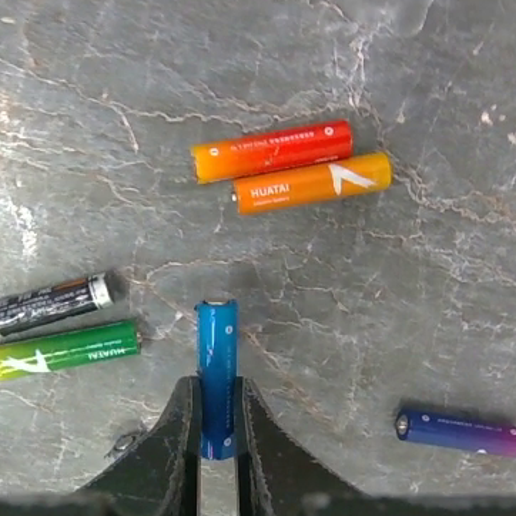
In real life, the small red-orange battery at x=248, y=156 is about 4.2 cm long.
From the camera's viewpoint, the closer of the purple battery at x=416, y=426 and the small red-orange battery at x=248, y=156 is the small red-orange battery.
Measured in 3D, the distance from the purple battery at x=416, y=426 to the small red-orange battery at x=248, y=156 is 9.7 cm.
